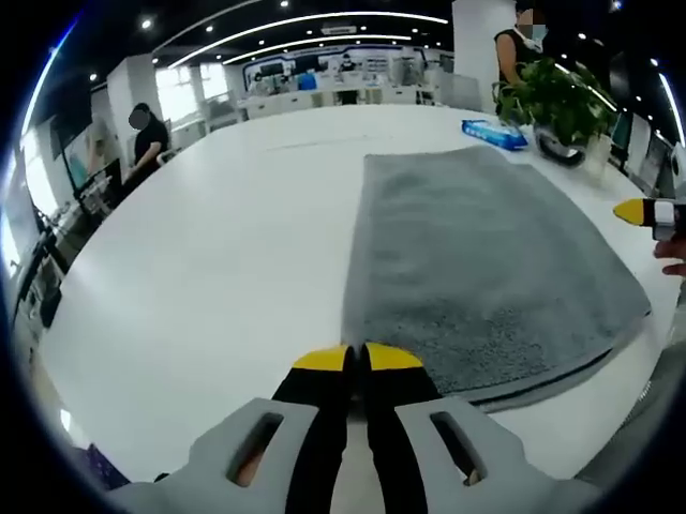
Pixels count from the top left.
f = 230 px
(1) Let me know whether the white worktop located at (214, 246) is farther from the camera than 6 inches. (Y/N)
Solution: Y
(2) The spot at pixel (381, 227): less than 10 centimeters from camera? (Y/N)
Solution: N
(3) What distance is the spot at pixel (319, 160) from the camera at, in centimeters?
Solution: 36.3 centimeters
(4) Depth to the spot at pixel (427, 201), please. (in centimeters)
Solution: 22.8 centimeters
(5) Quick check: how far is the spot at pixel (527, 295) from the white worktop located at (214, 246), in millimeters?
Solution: 292 millimeters
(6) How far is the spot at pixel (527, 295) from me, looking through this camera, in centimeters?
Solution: 13.0 centimeters
